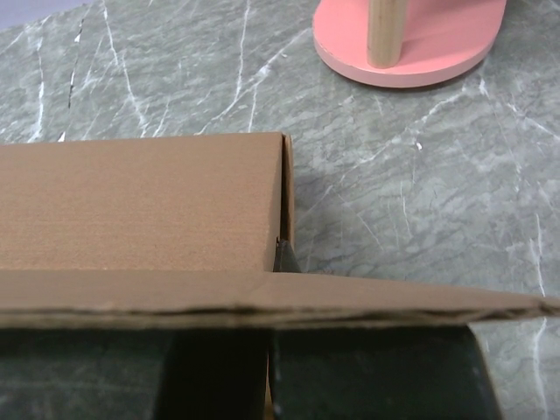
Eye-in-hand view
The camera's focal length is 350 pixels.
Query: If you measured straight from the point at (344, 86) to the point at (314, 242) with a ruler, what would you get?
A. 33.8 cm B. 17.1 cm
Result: B
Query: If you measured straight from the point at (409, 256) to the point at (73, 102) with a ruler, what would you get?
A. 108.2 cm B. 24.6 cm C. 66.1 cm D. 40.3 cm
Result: D
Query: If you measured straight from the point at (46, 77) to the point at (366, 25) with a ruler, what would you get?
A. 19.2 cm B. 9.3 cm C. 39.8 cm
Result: C
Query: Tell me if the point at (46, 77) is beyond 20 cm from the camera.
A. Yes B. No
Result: A
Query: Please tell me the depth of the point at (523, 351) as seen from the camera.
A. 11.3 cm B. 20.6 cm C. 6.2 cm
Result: B
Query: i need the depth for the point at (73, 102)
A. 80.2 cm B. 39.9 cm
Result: B
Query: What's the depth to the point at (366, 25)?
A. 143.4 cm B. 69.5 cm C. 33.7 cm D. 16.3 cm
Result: C
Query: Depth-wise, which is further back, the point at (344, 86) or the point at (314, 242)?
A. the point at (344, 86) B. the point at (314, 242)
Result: A
